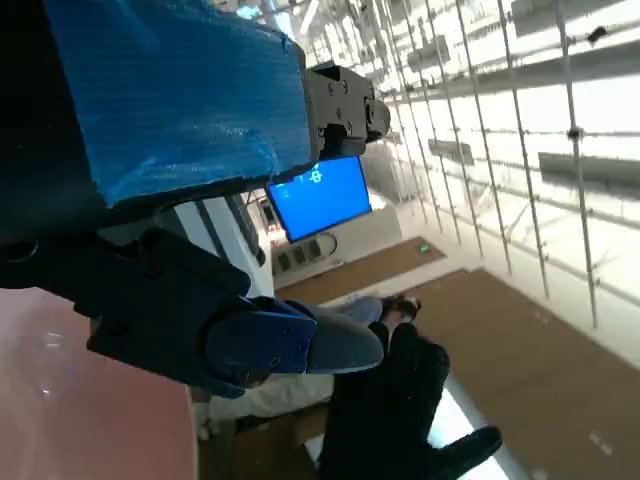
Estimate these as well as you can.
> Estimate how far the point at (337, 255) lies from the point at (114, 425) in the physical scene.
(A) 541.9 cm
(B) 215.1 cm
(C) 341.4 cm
C
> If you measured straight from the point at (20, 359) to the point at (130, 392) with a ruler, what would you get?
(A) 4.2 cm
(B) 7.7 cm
B
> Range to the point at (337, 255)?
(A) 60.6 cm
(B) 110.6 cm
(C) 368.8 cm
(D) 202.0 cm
C
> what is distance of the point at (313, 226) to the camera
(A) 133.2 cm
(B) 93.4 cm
A
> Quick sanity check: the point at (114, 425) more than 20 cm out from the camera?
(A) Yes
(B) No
A
